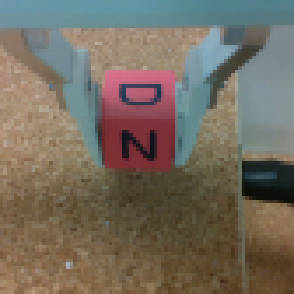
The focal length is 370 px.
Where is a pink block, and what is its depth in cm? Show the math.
Position in the image: (138, 127)
Opposite edges: (138, 71), (138, 166)
Apparent size = 166 − 71 = 95 px
Real size ≈ 4.8 cm
Depth = focal length × real size / apparent size = 370 × 4.8 / 95 = 18.7 cm
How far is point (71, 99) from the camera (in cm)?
15.1
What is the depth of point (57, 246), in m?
0.18
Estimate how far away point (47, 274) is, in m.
0.17
